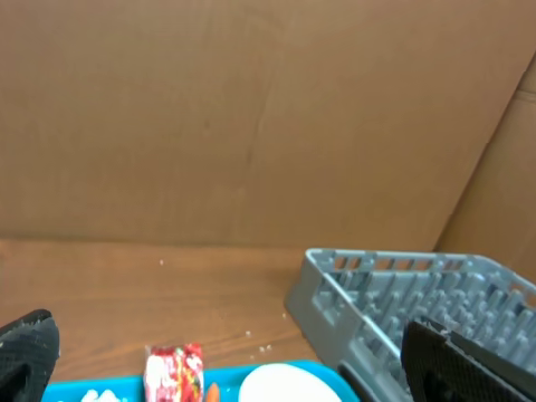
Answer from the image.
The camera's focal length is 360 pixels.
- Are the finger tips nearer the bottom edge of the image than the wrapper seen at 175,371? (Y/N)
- N
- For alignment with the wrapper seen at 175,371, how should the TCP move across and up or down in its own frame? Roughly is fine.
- 6 centimeters to the left, then 28 centimeters down
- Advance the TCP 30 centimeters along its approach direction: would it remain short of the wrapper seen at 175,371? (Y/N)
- N
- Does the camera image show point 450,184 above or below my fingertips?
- above
